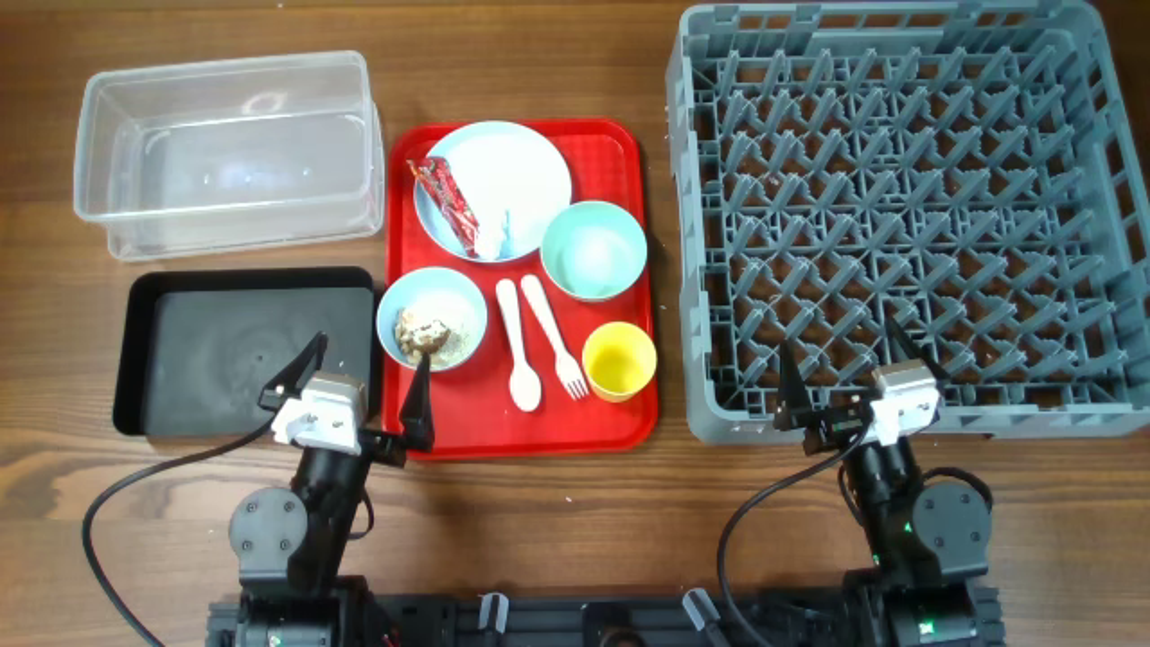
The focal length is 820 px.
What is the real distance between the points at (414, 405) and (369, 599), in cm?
17.6
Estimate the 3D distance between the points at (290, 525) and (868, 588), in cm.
45.0
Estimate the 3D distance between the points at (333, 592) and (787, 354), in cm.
42.7
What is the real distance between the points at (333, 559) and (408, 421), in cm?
12.5
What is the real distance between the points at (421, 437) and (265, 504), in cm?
14.7
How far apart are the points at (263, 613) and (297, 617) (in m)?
0.03
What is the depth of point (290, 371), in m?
0.71
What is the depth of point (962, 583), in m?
0.66
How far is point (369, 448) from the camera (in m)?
0.68
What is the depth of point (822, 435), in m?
0.68
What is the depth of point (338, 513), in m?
0.67
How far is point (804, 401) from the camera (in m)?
0.69
